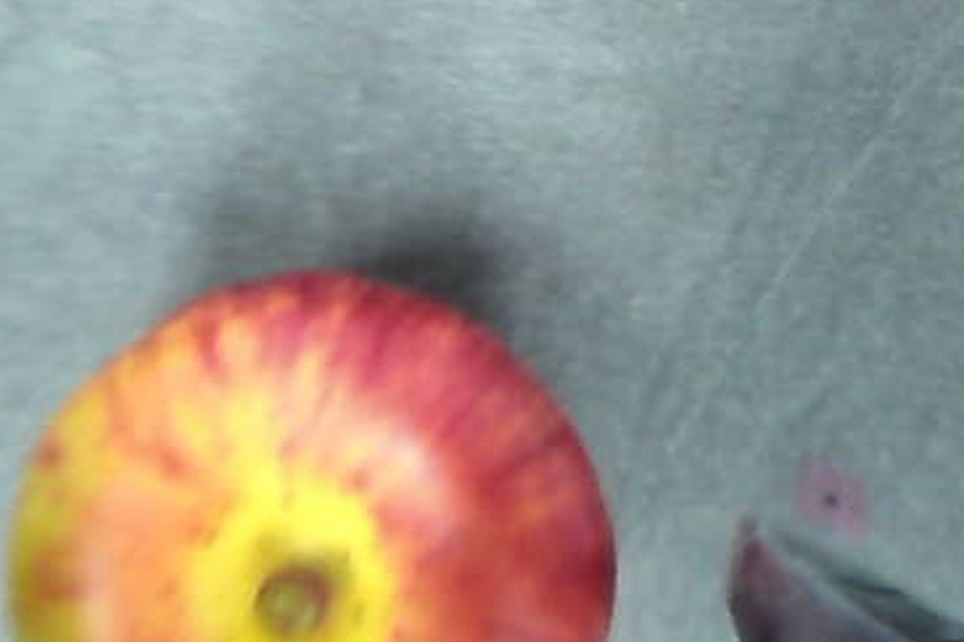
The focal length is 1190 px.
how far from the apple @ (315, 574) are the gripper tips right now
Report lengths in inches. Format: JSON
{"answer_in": 0.3}

